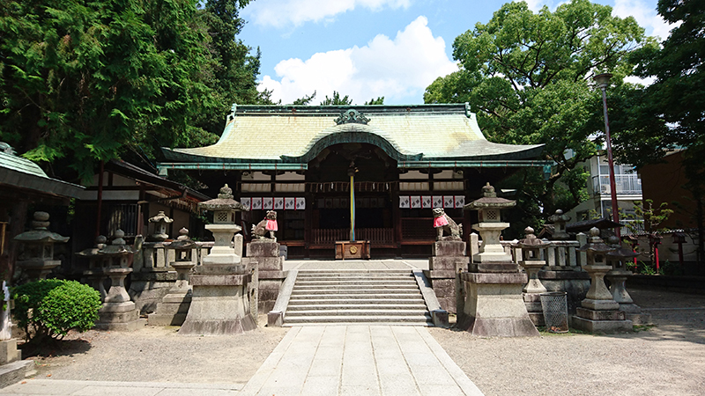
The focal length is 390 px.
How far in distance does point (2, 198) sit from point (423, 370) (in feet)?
23.0

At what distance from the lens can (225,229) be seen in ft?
28.4

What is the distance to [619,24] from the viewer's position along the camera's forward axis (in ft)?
73.8

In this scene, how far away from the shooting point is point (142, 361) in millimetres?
6391

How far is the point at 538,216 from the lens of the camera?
77.7 ft

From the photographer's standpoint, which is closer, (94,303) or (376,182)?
(94,303)

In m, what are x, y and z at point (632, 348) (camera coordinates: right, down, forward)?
(4.94, 2.67, 6.86)

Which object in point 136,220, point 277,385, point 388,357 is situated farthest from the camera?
point 136,220

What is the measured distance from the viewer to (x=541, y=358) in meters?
6.37

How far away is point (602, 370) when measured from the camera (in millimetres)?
5695

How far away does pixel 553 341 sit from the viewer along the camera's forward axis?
24.9 ft

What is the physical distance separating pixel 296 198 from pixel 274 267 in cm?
647

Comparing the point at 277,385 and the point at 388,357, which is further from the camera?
the point at 388,357

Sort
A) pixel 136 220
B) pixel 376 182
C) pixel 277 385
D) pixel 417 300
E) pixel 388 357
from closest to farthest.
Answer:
pixel 277 385 → pixel 388 357 → pixel 417 300 → pixel 136 220 → pixel 376 182

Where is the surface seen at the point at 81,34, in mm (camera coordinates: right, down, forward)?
(-6136, -3702, 8805)

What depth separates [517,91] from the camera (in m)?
24.4

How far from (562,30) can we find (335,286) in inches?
829

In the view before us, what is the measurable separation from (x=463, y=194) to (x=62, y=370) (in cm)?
1493

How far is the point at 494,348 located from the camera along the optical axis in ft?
23.2

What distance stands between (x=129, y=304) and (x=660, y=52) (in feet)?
61.9

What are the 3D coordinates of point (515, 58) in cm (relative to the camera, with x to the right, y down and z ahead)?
(985, -846, 2356)

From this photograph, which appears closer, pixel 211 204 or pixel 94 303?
pixel 94 303

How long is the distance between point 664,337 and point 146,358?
9761mm
